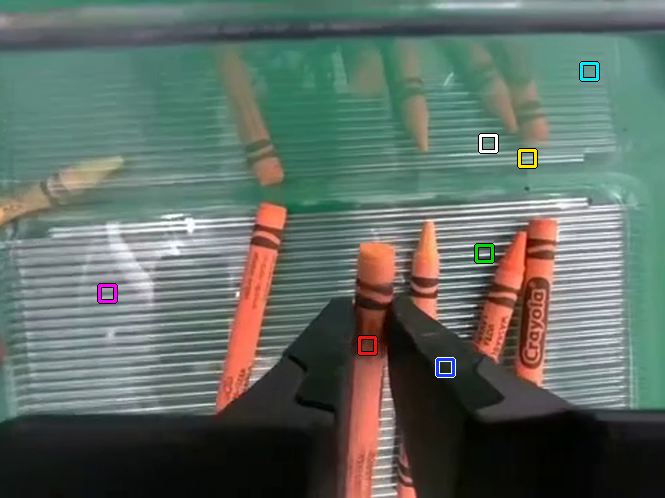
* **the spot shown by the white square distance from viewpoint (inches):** 5.8
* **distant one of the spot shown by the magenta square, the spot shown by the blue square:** spot shown by the magenta square
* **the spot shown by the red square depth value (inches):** 3.9
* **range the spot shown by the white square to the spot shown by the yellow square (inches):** 0.6
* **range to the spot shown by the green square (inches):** 5.8
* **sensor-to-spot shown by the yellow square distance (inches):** 5.9
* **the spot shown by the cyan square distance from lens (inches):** 5.9
